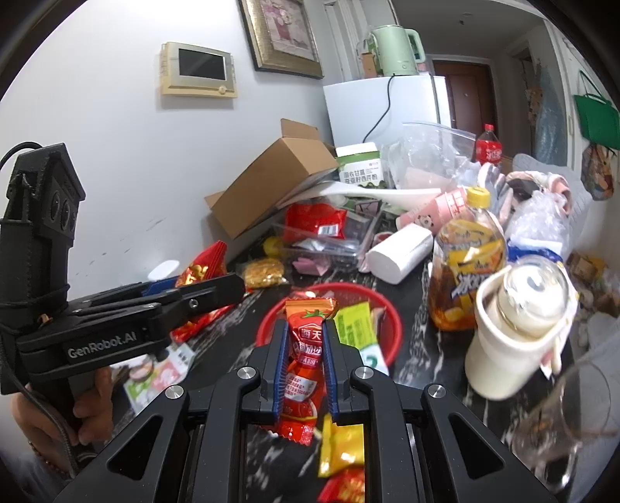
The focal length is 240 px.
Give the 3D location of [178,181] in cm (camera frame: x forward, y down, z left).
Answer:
(45.6, -18.5, 28.4)

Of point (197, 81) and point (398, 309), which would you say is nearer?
point (398, 309)

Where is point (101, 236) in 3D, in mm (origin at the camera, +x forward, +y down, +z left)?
(321, -52, 378)

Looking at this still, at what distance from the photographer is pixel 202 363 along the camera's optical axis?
0.338 m

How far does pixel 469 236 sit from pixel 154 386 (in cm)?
50.2

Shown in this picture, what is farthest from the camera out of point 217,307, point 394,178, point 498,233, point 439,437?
point 394,178

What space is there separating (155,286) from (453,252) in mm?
296

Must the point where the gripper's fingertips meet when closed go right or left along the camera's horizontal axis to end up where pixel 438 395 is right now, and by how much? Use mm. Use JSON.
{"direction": "right", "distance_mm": 40}

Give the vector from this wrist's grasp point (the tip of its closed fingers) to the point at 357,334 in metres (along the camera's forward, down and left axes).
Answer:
(0.134, 0.045, -0.059)

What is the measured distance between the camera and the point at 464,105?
91.61 inches

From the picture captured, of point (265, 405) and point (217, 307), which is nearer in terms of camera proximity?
point (265, 405)

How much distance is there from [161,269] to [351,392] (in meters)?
0.465

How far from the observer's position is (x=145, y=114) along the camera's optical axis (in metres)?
0.341

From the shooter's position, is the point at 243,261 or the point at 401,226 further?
the point at 243,261

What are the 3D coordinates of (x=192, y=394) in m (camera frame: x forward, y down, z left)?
(0.065, 0.044, 0.038)

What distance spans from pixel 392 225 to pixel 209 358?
512 mm

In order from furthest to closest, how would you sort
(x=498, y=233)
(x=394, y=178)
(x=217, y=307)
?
1. (x=394, y=178)
2. (x=498, y=233)
3. (x=217, y=307)

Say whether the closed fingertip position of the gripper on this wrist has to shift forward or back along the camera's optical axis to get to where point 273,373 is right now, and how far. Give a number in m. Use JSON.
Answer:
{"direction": "back", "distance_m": 0.054}

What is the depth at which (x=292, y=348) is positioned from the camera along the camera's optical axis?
0.108 metres

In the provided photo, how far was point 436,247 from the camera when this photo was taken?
279mm

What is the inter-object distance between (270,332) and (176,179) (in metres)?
0.394

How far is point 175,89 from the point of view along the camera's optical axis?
1.189ft

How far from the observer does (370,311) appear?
0.319 metres

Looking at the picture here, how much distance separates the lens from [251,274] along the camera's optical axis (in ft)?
1.606

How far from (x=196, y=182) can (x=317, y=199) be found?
11.65 inches

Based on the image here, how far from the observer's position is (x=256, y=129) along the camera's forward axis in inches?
25.22

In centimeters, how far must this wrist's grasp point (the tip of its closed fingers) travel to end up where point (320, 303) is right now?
1.7
